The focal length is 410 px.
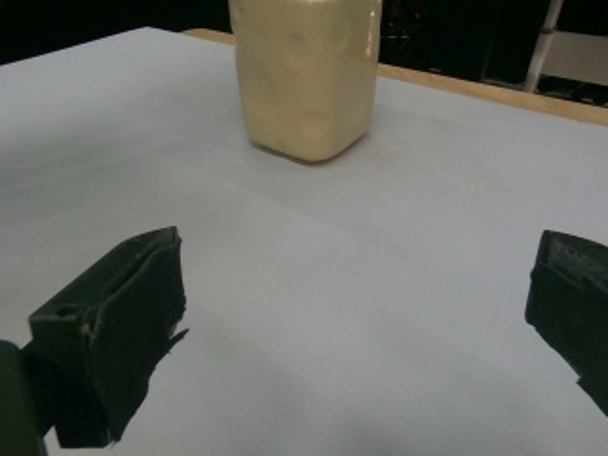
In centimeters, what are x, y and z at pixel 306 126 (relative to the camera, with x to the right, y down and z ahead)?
(0.2, -6.9, 28.0)

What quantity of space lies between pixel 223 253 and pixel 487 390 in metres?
0.148

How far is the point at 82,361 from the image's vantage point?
62 millimetres

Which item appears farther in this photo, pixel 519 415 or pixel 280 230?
pixel 280 230

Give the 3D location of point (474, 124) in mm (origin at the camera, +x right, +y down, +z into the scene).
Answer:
(146, -89, 350)

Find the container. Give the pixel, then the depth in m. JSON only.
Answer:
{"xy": [308, 78], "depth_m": 0.258}

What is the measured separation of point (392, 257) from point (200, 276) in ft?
0.345

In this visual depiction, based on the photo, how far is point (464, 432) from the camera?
0.506ft

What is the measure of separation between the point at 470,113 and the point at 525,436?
289 millimetres

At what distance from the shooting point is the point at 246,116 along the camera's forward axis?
1.024ft

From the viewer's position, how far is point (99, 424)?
67mm

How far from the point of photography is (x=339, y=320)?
0.197m

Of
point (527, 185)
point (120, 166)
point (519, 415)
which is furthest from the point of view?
point (120, 166)

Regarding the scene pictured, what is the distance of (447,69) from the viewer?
169.9 cm

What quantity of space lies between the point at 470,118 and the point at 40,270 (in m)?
0.340

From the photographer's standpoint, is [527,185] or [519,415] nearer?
[519,415]

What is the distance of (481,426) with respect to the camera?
0.511ft

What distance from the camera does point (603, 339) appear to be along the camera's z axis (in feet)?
0.231
